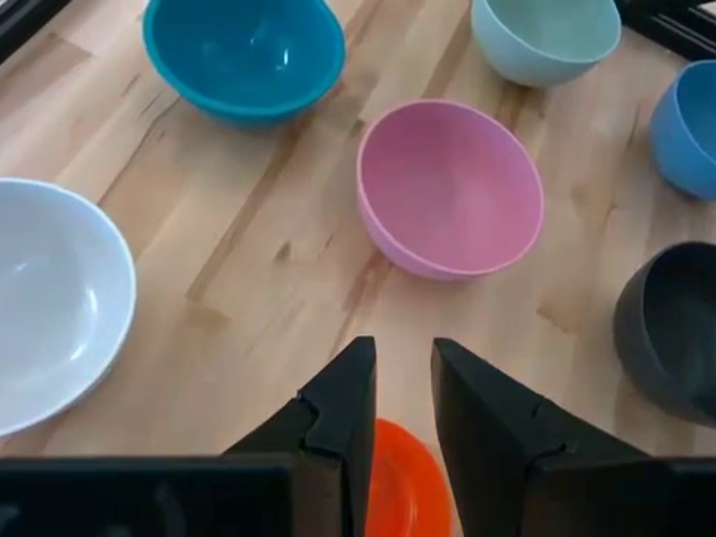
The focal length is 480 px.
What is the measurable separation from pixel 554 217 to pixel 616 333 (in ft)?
0.411

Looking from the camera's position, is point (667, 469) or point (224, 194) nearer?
point (667, 469)

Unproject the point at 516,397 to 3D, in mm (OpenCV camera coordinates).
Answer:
(25, 20, 74)

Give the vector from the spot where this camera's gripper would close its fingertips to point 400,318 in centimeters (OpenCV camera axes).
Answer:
(2.4, 2.0, 27.9)

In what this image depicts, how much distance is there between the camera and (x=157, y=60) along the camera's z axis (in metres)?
0.352

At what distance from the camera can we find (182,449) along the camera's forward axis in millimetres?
321

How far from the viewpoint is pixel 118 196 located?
37.4 centimetres

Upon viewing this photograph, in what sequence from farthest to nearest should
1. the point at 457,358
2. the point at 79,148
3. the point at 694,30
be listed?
the point at 694,30 > the point at 79,148 > the point at 457,358

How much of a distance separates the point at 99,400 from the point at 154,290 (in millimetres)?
83

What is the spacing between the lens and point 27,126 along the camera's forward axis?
1.239 feet

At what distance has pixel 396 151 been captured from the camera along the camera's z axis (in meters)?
0.397

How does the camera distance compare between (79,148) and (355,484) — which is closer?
(355,484)

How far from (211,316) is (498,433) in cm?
31.7

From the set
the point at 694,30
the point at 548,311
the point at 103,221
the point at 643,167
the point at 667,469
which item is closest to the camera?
the point at 667,469

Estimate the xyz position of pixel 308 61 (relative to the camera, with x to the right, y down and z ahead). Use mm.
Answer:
(-43, -178, 418)

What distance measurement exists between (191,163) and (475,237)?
24.3 cm

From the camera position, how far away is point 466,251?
0.403m

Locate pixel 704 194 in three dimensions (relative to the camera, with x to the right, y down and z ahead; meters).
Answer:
(0.346, -0.074, 0.475)

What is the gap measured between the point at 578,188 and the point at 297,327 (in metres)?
0.314

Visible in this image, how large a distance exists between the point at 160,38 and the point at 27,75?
12.4cm

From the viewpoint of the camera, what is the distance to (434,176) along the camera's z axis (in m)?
0.419

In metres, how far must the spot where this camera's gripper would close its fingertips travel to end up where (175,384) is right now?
0.271

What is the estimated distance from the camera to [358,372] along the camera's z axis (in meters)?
0.085

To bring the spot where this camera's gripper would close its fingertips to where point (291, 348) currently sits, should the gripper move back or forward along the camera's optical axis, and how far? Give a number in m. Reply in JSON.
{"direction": "forward", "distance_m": 0.252}

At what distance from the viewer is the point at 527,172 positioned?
38.2 centimetres

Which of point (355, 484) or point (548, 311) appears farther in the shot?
point (548, 311)

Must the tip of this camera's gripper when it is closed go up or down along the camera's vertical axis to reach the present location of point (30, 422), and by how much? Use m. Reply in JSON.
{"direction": "down", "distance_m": 0.060}
